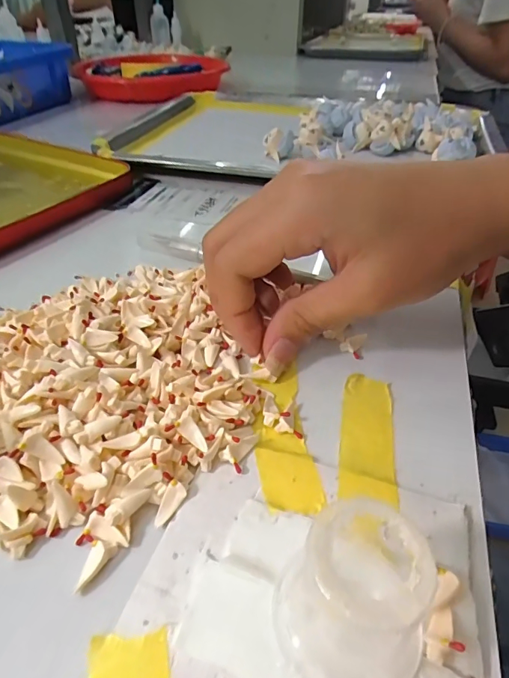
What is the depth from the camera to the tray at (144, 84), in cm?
64.6
